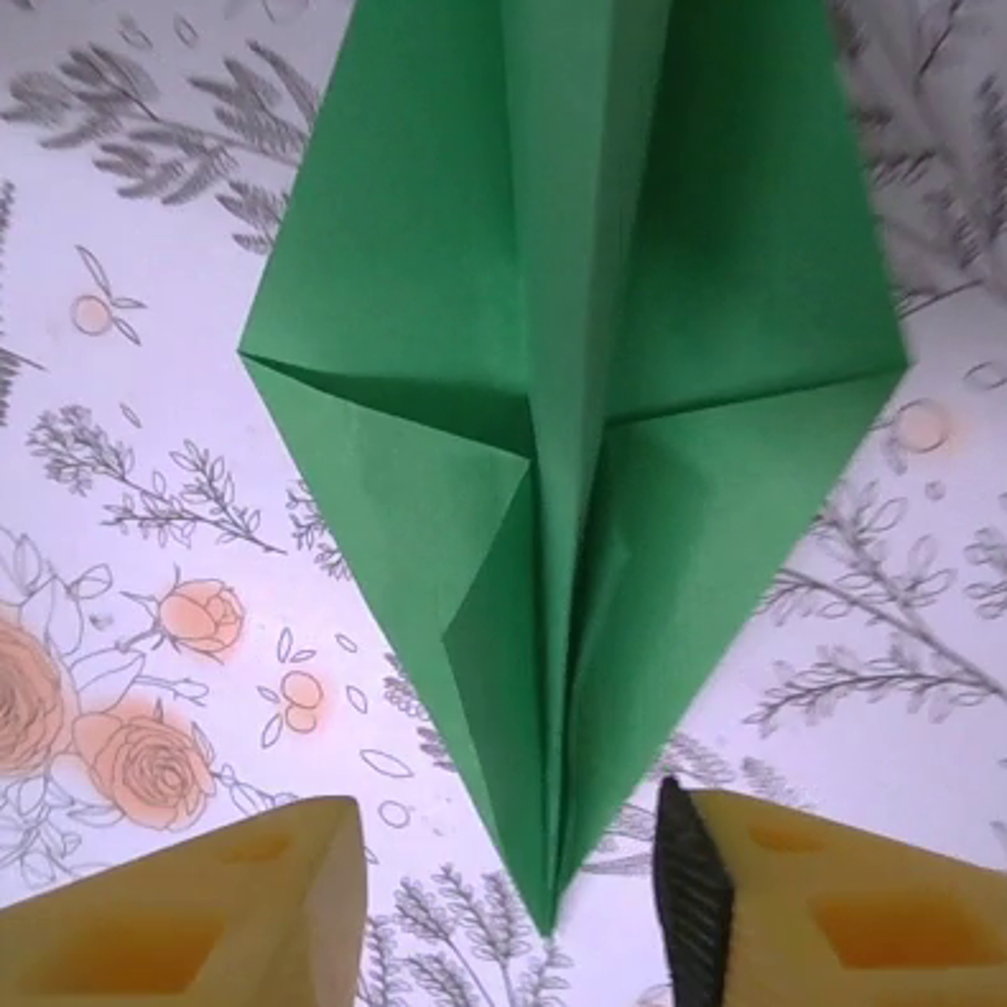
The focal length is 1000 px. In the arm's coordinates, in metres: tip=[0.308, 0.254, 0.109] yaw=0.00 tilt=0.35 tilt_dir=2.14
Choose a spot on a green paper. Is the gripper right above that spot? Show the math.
Green paper: pixel (671, 299)
Going straight down, the gripper lands at: (604, 593)
Error right in the image ≈ 0.011 m
Error up in the image ≈ 0.050 m
Image right, in the arm's axes = (cos(yaw), sin(yaw)) = (cos(0.00), sin(0.00)) = (1.000, 0.000)
Image up, in the arm's axes = (-sin(yaw), cos(yaw)) = (0.000, 1.000)
Move = error right × image right + error up × image up = 0.011 × (1.000, 0.000) + 0.050 × (0.000, 1.000) = (0.011, 0.050) m
New position = tip + move = (0.308, 0.254) + (0.011, 0.050) = (0.319, 0.304) m
Distance to move = √(0.011² + 0.050²) = 0.051 m
Lined up (within 0.02 m)? 0.051 ≥ 0.02, so no
